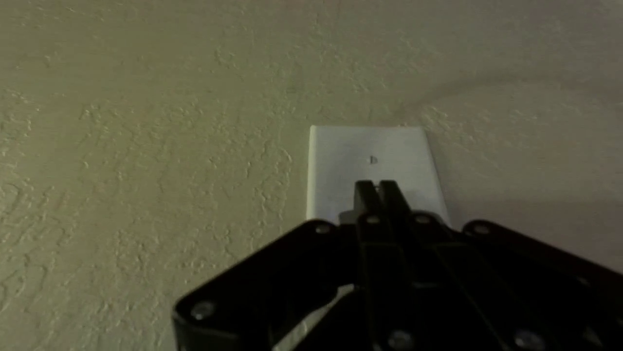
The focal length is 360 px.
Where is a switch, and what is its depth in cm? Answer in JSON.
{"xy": [348, 163], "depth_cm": 23.0}
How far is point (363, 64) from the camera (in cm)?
30.6
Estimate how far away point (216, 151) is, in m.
0.24
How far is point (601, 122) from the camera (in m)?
0.26
